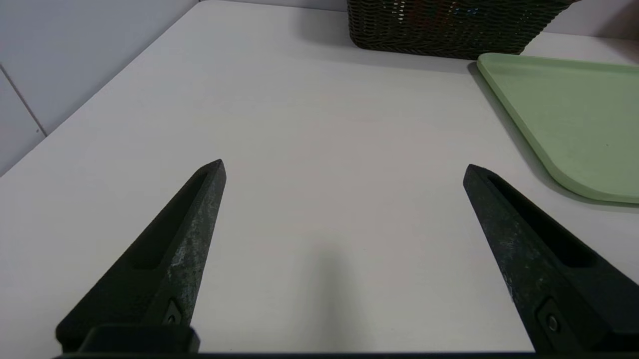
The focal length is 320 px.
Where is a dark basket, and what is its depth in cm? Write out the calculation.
Pixel: (460, 29)
Edges: (349, 29), (542, 29)
Span in the image = 542 - 349 = 193 px
Real span: about 24.1 cm
Distance = focal length * real span / span in the image = 320 * 24.1 / 193 = 40.0 cm
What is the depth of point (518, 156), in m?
0.29
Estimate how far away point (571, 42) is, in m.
0.53
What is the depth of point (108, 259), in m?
0.19
